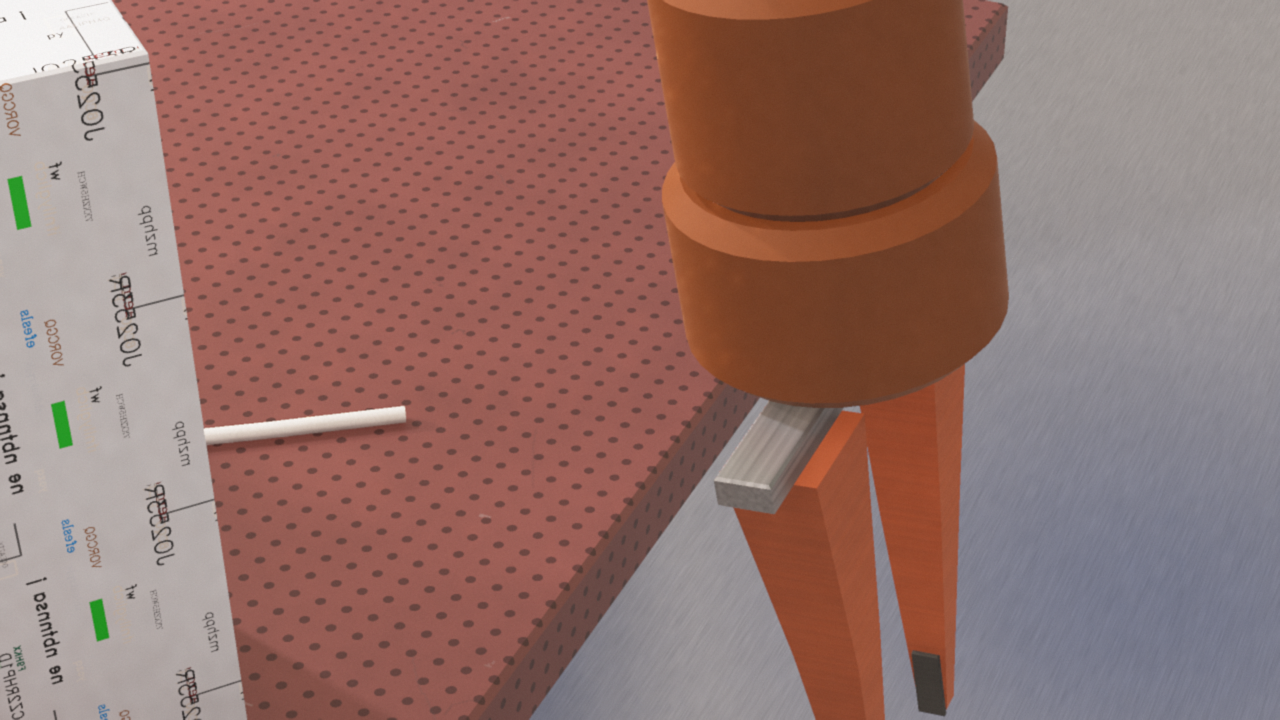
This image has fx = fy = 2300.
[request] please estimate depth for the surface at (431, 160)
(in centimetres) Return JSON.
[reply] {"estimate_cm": 85.1}
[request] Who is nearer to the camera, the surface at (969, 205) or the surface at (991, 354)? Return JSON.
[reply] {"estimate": "surface at (969, 205)"}
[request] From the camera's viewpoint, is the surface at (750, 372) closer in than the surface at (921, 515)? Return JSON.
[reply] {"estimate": true}
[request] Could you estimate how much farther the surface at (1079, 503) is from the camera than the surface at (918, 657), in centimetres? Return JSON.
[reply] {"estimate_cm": 144.0}
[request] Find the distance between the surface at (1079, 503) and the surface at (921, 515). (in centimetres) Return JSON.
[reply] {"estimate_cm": 149.6}
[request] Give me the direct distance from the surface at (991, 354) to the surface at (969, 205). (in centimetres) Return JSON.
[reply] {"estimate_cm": 173.8}
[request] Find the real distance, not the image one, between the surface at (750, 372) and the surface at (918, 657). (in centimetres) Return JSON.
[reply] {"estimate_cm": 10.9}
